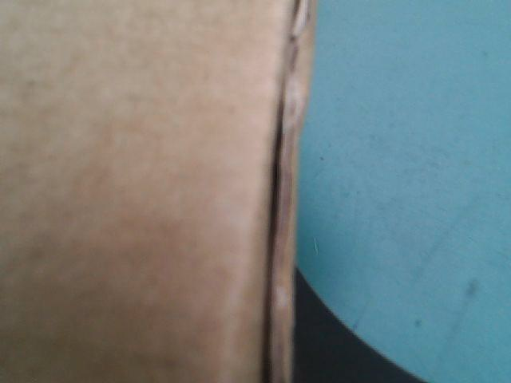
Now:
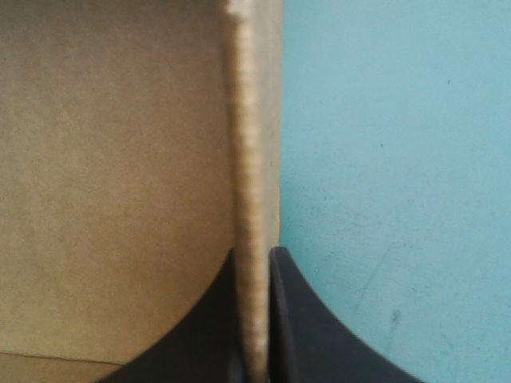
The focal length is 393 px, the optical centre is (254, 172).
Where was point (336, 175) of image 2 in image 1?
[411, 93]
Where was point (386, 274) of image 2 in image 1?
[467, 233]
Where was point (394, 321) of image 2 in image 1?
[469, 294]
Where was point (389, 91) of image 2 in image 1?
out of view
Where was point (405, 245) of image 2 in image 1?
[498, 196]
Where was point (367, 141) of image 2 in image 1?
[463, 46]
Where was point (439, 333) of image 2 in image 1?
out of view
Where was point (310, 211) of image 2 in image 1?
[368, 140]
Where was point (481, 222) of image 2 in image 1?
out of view
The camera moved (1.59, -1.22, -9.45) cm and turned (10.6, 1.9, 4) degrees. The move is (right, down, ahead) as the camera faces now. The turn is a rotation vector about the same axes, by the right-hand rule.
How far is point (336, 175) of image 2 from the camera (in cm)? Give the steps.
Match in image 1: (411, 93)
Lens distortion: small
With the camera's turn undone = (411, 93) rotated by (-10.6, -1.9, -4) degrees = (390, 157)
Parallax in x = 390 - 336 = 54 px
Pixels from centre = 390 - 254 = 136 px
Depth = (focal length * move right - pixels from centre * move ahead) / parallax = (393 * 1.59 - 136 * (-9.45)) / 54 = (624.87 - (-1285.2)) / 54 = 1910.07 / 54 = 35.4 cm
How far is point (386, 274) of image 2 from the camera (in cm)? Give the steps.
Match in image 1: (467, 233)
Lens distortion: small
With the camera's turn undone = (467, 233) rotated by (-10.6, -1.9, -4) degrees = (466, 293)
Parallax in x = 466 - 386 = 80 px
Pixels from centre = 466 - 254 = 212 px
Depth = (focal length * move right - pixels from centre * move ahead) / parallax = (393 * 1.59 - 212 * (-9.45)) / 80 = (624.87 - (-2003.4)) / 80 = 2628.27 / 80 = 32.9 cm
